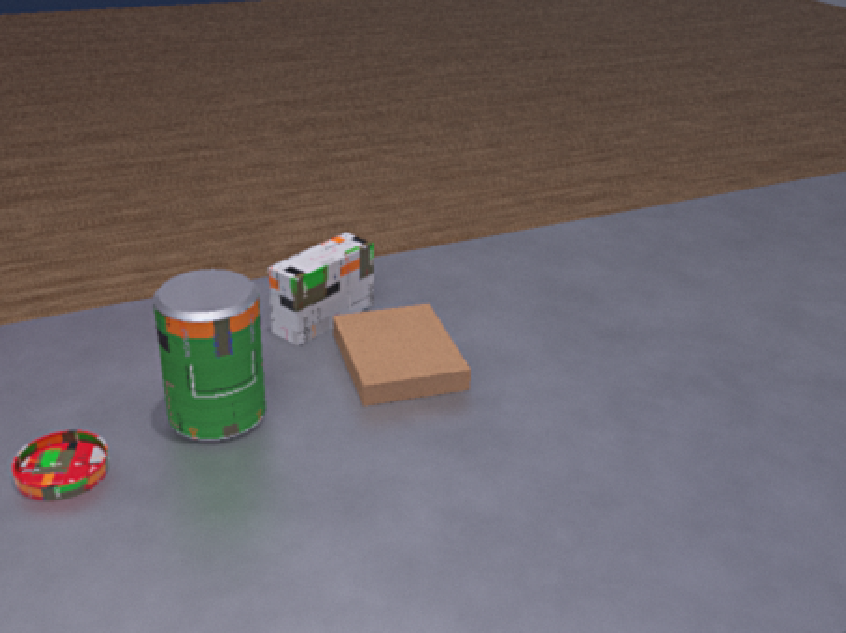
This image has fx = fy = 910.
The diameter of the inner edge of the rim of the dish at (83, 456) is 59 millimeters.
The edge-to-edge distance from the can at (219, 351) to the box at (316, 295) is 77 millimeters.
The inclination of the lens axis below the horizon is 30°.
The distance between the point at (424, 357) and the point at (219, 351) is 181 millimeters.
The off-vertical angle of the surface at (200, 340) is 0°.
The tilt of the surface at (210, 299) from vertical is 90°.
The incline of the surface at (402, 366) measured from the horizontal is 0°.
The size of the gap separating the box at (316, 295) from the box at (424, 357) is 10 millimeters.
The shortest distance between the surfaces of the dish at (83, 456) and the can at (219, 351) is 49 millimeters.
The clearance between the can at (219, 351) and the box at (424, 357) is 74 millimeters.
